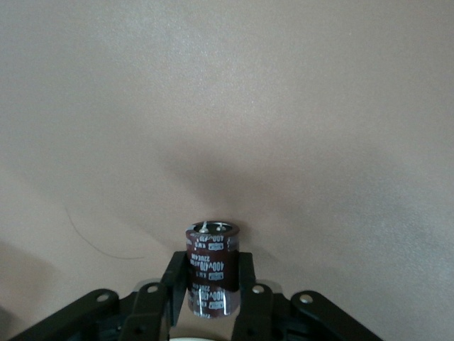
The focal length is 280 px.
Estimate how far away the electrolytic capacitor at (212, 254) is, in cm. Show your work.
Physical size ≈ 5.2 cm
Opposite edges: (212, 221), (213, 317)
Apparent size = √((213 − 212)² + (317 − 221)²) = 96 px
Distance = focal length × physical size / apparent size = 280 × 5.2 / 96 = 15.2 cm
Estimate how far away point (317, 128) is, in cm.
16.1
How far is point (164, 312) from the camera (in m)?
0.101
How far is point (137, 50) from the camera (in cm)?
16.6
